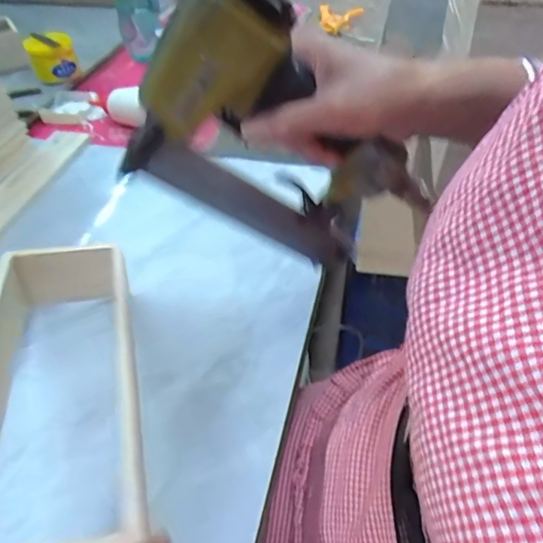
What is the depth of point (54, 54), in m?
0.777
